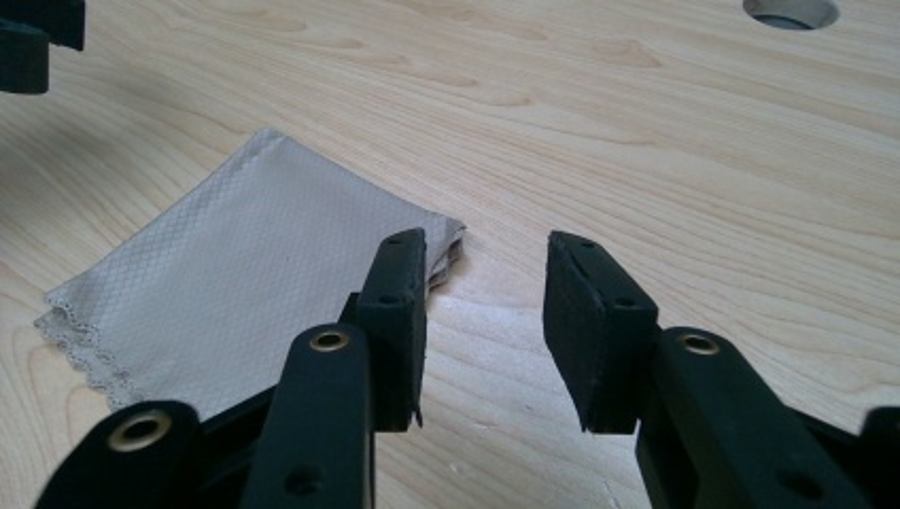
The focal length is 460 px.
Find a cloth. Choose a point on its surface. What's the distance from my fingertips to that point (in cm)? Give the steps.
Where the fingertips would meet: at (485, 281), depth ~ 11.2 cm
Cloth: at (179, 321), depth ~ 17.7 cm
Ahead = object depth - fingertip depth = 17.7 - 11.2 = 6.5 cm
Right of the fingertips ~ -11.3 cm
Down from the fingertips ~ 1.9 cm
Distance = sqrt(ahead**2 + right**2 + down**2) = sqrt(6.5**2 + (-11.3)**2 + 1.9**2) = 13.2 cm
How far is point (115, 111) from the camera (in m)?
0.268
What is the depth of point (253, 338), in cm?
17.0
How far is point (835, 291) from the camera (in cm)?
16.4
